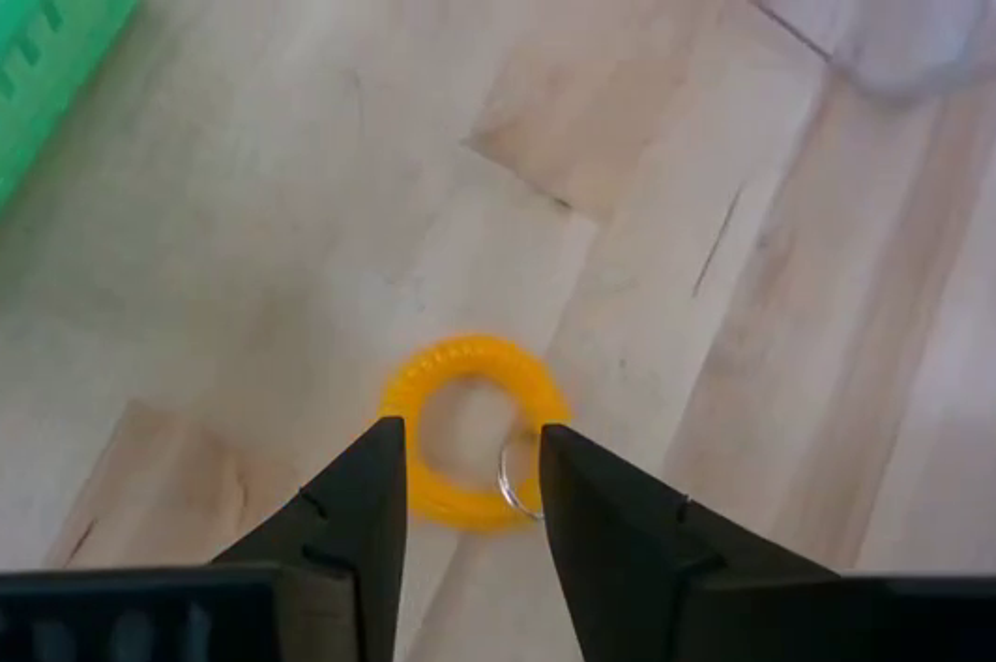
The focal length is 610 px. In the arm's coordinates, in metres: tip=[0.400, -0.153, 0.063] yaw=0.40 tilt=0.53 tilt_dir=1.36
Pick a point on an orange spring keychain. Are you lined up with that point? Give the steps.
Orange spring keychain: pixel (472, 431)
Spot straight below the gripper: (392, 425)
Gap right in the image ≈ 0.023 m
Gap up in the image ≈ -0.002 m
Image right, in the arm's axes = (cos(yaw), sin(yaw)) = (cos(0.40), sin(0.40)) = (0.921, 0.389)
Image up, in the arm's axes = (-sin(yaw), cos(yaw)) = (-0.389, 0.921)
Move = gap right × image right + gap up × image up = 0.023 × (0.921, 0.389) + (-0.002) × (-0.389, 0.921) = (0.022, 0.007) m
Goal = tip + move = (0.400, -0.153) + (0.022, 0.007) = (0.422, -0.146) m
Distance to move = √(0.022² + 0.007²) = 0.023 m
Lined up (within 0.02 m)? 0.023 ≥ 0.02, so no
